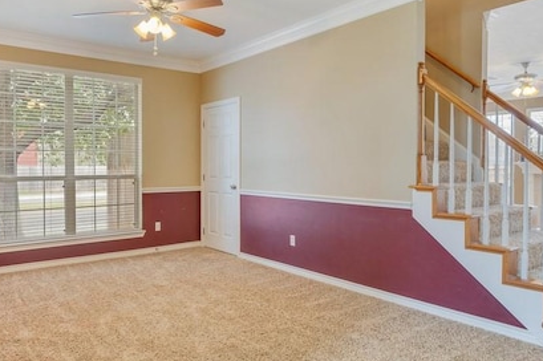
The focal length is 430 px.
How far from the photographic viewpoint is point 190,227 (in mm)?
5947

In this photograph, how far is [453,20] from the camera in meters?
4.42

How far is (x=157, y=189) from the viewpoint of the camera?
5621 mm

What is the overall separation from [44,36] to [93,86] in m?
0.77

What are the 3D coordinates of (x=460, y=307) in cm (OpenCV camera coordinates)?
(139, 94, 335)

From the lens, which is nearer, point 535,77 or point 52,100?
point 52,100

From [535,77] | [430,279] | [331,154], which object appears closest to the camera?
[430,279]

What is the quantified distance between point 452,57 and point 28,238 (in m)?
4.93

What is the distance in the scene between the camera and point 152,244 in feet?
18.3

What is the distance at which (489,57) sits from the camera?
20.5 ft

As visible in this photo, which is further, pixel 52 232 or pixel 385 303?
pixel 52 232

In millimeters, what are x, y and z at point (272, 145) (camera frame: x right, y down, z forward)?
(4, -407, 4876)

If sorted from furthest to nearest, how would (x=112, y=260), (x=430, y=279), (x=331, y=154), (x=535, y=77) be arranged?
(x=535, y=77)
(x=112, y=260)
(x=331, y=154)
(x=430, y=279)

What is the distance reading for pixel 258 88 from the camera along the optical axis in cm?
503

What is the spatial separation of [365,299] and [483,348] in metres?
1.09

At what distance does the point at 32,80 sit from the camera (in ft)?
15.1

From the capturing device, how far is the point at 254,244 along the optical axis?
5183 mm

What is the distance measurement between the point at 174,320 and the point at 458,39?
3829 millimetres

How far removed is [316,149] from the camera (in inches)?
172

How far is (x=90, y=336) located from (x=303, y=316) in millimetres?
1549

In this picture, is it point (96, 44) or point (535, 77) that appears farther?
point (535, 77)

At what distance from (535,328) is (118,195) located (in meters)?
4.41

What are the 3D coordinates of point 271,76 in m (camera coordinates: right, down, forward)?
(-0.01, -1.19, 4.84)
